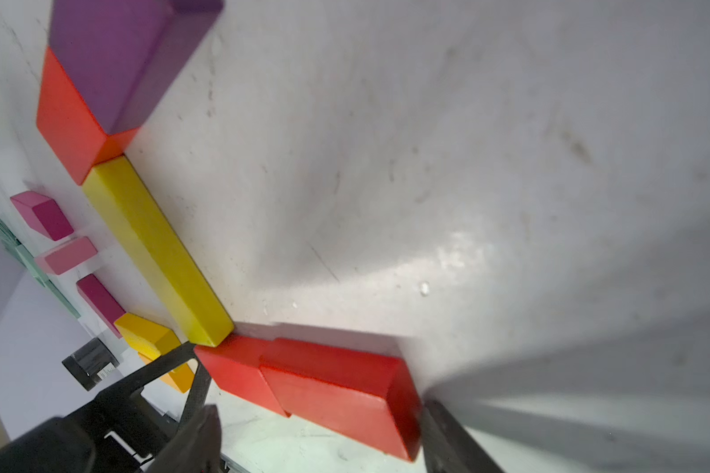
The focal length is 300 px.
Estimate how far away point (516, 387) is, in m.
0.07
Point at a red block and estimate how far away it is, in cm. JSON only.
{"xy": [350, 391], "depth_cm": 9.1}
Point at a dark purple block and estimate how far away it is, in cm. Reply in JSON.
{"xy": [125, 35], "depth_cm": 6.9}
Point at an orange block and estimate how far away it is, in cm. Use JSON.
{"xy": [83, 146], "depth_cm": 11.3}
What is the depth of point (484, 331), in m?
0.07
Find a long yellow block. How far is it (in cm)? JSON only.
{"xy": [113, 187], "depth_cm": 12.4}
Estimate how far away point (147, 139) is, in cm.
11.2
